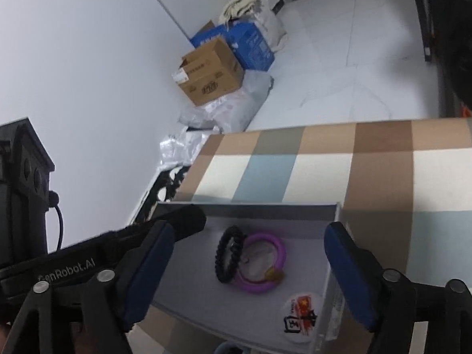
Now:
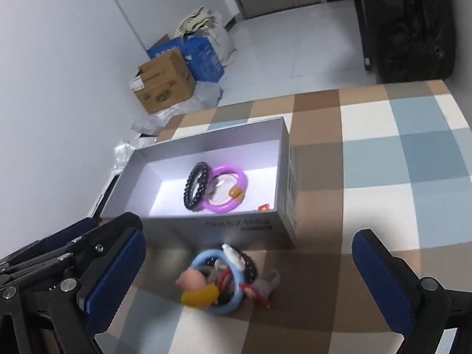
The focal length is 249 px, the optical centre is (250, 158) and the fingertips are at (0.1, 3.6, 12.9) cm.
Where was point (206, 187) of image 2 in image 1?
[239, 259]
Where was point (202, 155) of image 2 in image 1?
[235, 221]
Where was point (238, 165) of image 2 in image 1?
[279, 234]
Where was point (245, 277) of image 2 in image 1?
out of view
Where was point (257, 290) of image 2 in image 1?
out of view
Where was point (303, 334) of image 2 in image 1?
out of view
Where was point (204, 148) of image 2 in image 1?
[238, 215]
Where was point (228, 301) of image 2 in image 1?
out of view
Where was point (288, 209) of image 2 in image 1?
[330, 333]
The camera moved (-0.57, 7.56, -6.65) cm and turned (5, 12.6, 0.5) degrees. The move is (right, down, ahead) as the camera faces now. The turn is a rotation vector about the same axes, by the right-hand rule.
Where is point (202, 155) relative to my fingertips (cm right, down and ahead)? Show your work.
Same point in image 1: (235, 221)
Lens distortion: small
Corrected for the turn = (235, 221) rotated by (-5, -12.6, -0.5) degrees = (178, 248)
Shift in y = 248 - 155 = 93 px
Pixels from centre = 248 - 158 = 90 px
Depth = (focal length · move down - pixels from centre · move ahead) / shift = (249 · 7.56 - 90 · (-6.65)) / 93 = (1882.44 - (-598.5)) / 93 = 2480.94 / 93 = 26.7 cm
Right of the camera = (x - centre x) · depth / focal length = (202 - 250) · 26.7 / 249 = -5.1 cm
Down from the camera = (y - centre y) · depth / focal length = (155 - 158) · 26.7 / 249 = -0.3 cm
Offset = (right, down, depth) - fingertips = (-5.1, -0.3, 26.7) - (0.1, 3.6, 12.9) = (-5.2, -3.9, 13.8) cm
Between the fingers? no
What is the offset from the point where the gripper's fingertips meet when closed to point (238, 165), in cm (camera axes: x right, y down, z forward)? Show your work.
Same point in image 1: (279, 234)
Lens distortion: small
Corrected for the turn = (279, 234) rotated by (-5, -12.6, -0.5) degrees = (225, 258)
Shift in y = 258 - 165 = 93 px
Pixels from centre = 258 - 158 = 100 px
Depth = (focal length · move down - pixels from centre · move ahead) / shift = (249 · 7.56 - 100 · (-6.65)) / 93 = (1882.44 - (-665)) / 93 = 2547.44 / 93 = 27.4 cm
Right of the camera = (x - centre x) · depth / focal length = (238 - 250) · 27.4 / 249 = -1.3 cm
Down from the camera = (y - centre y) · depth / focal length = (165 - 158) · 27.4 / 249 = 0.8 cm
Offset = (right, down, depth) - fingertips = (-1.3, 0.8, 27.4) - (0.1, 3.6, 12.9) = (-1.4, -2.8, 14.5) cm
Between the fingers? no
